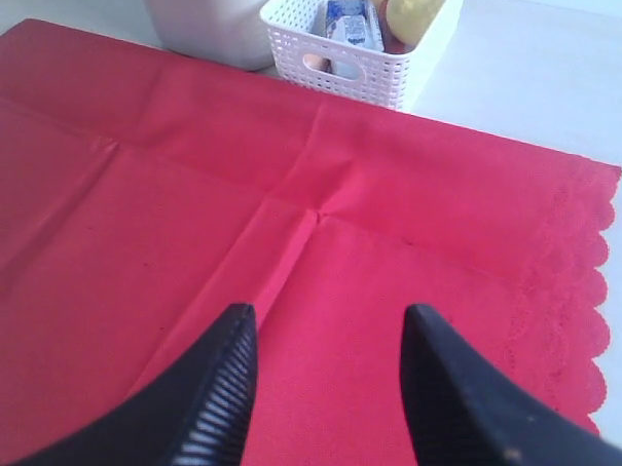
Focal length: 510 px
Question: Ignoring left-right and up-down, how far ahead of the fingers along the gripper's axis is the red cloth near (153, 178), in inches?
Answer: 12.6

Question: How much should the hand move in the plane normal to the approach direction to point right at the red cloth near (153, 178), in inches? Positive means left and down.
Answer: [+5.8, +2.5]

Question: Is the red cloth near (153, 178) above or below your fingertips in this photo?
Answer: above

